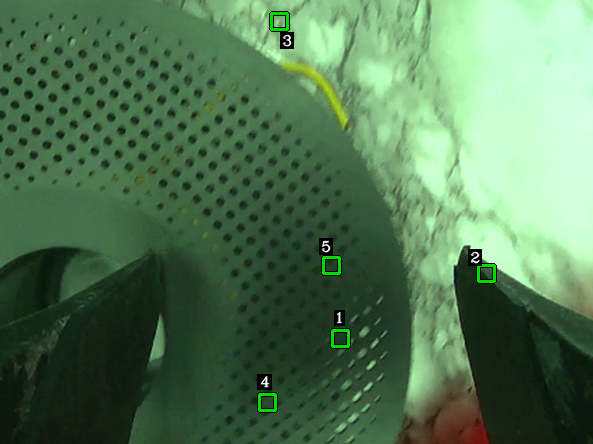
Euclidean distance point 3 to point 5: 11.1 centimetres.
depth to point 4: 16.0 centimetres.
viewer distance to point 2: 12.3 centimetres.
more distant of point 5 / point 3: Point 3.
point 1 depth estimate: 15.9 centimetres.
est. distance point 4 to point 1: 2.8 centimetres.
